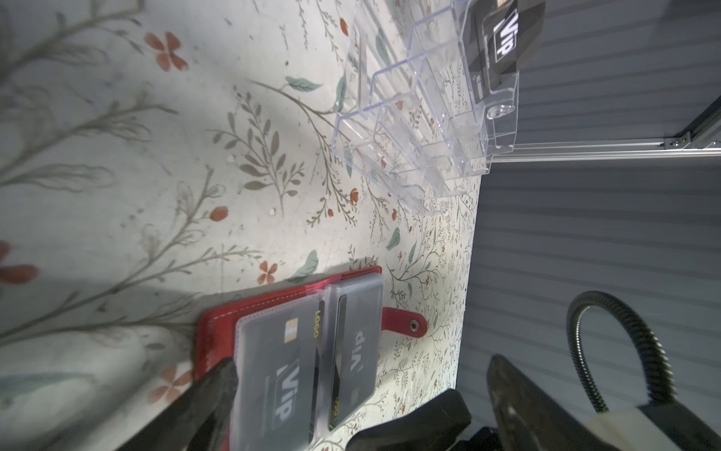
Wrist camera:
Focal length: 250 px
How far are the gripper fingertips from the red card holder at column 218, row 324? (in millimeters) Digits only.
61
